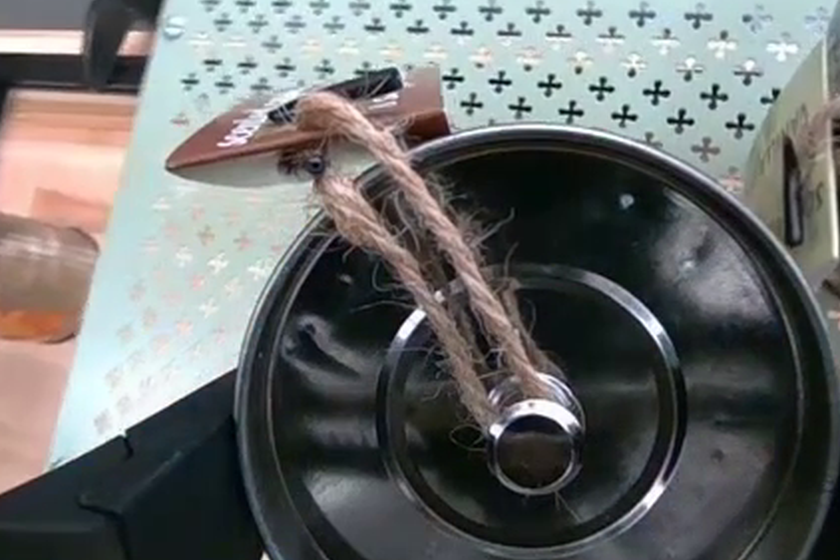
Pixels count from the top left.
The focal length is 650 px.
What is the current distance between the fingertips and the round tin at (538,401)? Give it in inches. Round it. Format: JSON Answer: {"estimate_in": 1}
